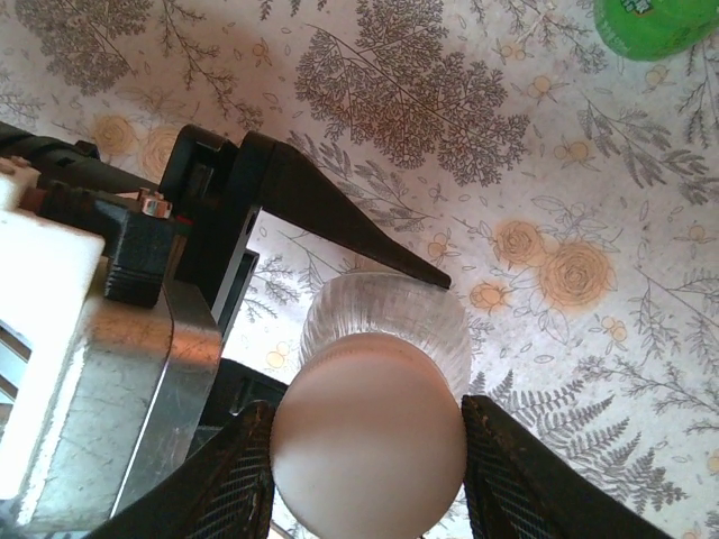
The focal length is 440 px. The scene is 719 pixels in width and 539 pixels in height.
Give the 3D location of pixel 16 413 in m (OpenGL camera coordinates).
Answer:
(-0.058, -0.023, -0.072)

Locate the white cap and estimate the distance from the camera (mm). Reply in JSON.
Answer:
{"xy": [369, 449], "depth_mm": 82}

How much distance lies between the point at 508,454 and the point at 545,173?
0.801ft

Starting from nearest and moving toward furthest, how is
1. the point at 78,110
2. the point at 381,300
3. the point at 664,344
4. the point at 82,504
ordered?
the point at 82,504
the point at 381,300
the point at 664,344
the point at 78,110

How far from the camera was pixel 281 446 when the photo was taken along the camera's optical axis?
3.31 inches

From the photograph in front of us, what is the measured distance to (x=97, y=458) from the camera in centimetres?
7.3

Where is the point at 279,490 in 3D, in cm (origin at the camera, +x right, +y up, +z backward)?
(-1.6, -4.3, -8.6)

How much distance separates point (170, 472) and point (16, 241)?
1.84 inches

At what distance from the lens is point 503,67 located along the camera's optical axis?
0.271m

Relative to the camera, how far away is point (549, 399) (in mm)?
284

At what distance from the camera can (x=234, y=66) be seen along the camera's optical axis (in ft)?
0.936

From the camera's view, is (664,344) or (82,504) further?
(664,344)

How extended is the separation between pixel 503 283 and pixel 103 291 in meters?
0.246

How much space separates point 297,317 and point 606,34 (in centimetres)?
25.4

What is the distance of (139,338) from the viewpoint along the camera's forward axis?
7.2cm

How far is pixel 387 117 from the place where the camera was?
27.9 cm

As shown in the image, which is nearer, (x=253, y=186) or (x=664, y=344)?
(x=253, y=186)

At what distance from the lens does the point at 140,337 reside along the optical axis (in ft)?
0.237
